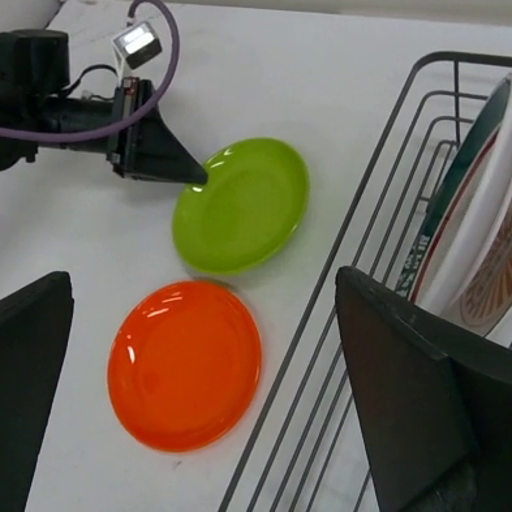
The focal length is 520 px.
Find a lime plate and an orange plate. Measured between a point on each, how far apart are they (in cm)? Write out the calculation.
Lime plate: at (237, 219), depth ≈ 52.2 cm
Orange plate: at (185, 358), depth ≈ 47.1 cm
Gap in the image plane ≈ 13.6 cm
Depth gap = 52.2 − 47.1 = 5.1 cm
Straight-line distance = √(gap in the image plane² + depth gap²) = √(13.6² + 5.1²) = 14.5 cm
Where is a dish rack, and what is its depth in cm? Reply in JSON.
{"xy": [301, 469], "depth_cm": 39.9}
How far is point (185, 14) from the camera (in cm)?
71.7
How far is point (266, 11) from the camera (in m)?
0.66
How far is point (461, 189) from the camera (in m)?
0.39
